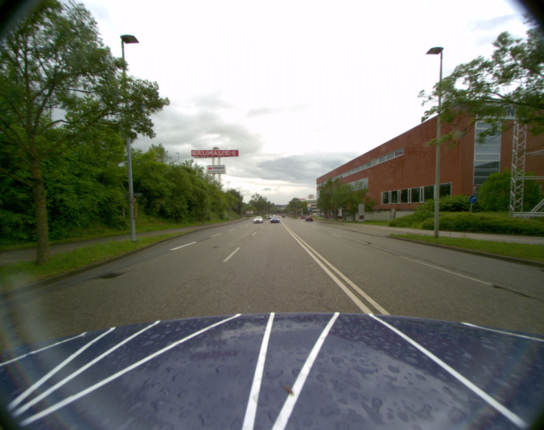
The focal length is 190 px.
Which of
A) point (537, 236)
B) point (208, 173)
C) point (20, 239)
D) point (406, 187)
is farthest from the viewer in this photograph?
point (208, 173)

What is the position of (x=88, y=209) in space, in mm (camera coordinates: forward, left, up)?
(12181, 11749, 466)

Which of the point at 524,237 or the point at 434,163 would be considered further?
the point at 434,163

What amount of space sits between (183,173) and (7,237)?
1698 cm

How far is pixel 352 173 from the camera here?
54118 mm

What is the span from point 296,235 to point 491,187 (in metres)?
19.4

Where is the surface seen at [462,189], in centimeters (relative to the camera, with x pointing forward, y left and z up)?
(2472, -2444, 351)

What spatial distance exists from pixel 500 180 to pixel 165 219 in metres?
35.0

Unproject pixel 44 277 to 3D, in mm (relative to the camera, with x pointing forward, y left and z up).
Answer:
(4994, 5965, -1567)

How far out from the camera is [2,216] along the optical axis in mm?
8944

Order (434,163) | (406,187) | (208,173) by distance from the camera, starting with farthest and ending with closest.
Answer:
(208,173), (406,187), (434,163)

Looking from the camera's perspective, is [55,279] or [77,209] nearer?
[55,279]

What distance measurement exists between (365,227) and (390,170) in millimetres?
20833

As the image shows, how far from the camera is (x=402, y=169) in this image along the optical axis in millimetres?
34855

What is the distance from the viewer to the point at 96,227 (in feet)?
46.9

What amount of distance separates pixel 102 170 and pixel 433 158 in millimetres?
39617

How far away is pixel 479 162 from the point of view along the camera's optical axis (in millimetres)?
24694

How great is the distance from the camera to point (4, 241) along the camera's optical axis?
8.99 m

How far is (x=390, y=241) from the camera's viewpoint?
12320mm

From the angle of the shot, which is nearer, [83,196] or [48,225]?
[48,225]

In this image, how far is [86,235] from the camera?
12716mm

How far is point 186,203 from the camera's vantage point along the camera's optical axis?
86.2 feet

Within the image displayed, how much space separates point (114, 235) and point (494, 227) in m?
26.3
